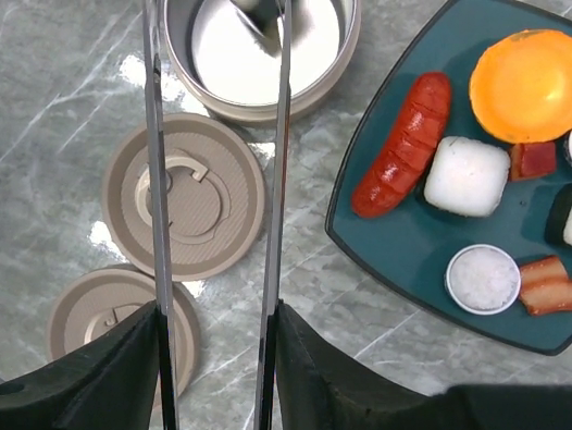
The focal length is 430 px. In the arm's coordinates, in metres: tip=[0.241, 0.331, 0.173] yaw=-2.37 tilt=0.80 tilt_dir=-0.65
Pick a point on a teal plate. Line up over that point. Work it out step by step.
Teal plate: pixel (406, 247)
Where the gripper would land: (263, 265)
Error right in the image ≈ 0.094 m
Error up in the image ≈ 0.015 m
Image right, in the arm's axes = (cos(yaw), sin(yaw)) = (cos(-2.37), sin(-2.37)) = (-0.717, -0.697)
Image up, in the arm's axes = (-sin(yaw), cos(yaw)) = (0.697, -0.717)
Move = error right * image right + error up * image up = 0.094 * (-0.717, -0.697) + 0.015 * (0.697, -0.717) = (-0.057, -0.076) m
Target = tip + move = (0.241, 0.331) + (-0.057, -0.076) = (0.184, 0.255) m
Length of the move = sqrt((-0.057)^2 + (-0.076)^2) = 0.095 m
Lined up to begin with (within 0.02 m)? 0.095 >= 0.02, so no
